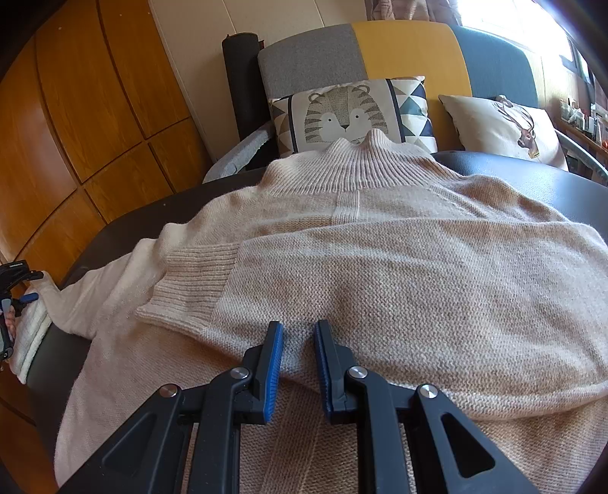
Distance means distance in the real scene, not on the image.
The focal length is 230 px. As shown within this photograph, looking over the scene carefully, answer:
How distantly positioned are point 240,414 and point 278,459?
4.6cm

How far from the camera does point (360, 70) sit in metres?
0.551

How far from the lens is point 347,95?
55.1 centimetres

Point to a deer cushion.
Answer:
[505,129]

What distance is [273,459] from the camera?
81 millimetres

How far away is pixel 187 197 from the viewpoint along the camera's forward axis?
0.377 meters

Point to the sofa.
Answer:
(403, 49)

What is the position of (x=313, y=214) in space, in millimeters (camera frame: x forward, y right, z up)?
(194, 12, 43)

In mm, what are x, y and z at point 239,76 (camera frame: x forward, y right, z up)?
(688, -238, 760)

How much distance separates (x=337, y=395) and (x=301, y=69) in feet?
2.952

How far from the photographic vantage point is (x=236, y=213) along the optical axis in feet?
0.800

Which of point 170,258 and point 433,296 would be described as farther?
point 170,258

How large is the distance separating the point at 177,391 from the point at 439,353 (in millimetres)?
107

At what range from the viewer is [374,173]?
0.218m

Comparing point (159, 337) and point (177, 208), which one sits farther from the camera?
point (177, 208)

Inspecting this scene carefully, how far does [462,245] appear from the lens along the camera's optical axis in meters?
0.120

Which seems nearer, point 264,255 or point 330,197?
point 264,255

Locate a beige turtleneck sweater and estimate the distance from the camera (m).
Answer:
(380, 274), 0.121 m

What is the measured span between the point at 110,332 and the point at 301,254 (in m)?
0.212

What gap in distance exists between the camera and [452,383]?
0.075 meters
